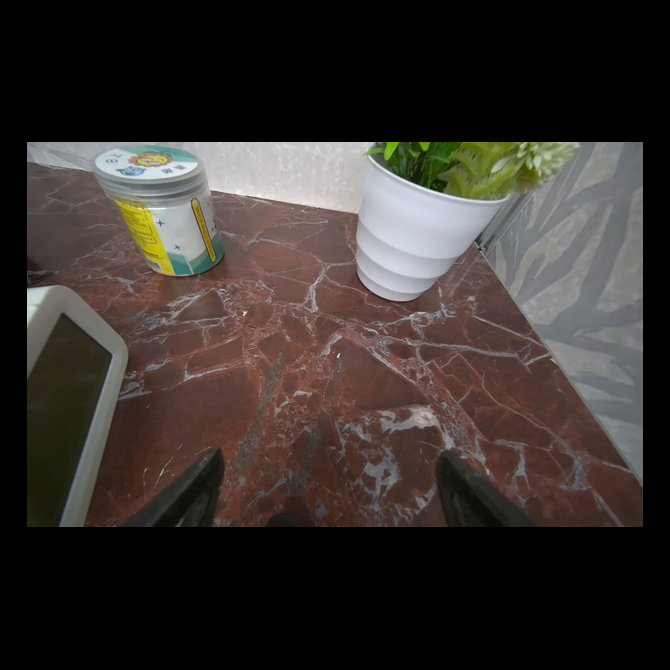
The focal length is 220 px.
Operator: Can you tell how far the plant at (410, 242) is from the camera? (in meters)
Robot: ~0.190 meters
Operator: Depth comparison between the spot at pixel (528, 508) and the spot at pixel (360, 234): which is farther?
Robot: the spot at pixel (360, 234)
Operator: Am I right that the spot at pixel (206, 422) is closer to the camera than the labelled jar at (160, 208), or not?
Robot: yes
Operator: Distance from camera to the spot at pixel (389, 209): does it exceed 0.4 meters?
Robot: no
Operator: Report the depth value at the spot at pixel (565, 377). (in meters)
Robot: ~0.231 meters
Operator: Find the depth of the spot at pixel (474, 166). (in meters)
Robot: ~0.164 meters
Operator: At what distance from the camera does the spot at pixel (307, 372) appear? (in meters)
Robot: ~0.190 meters
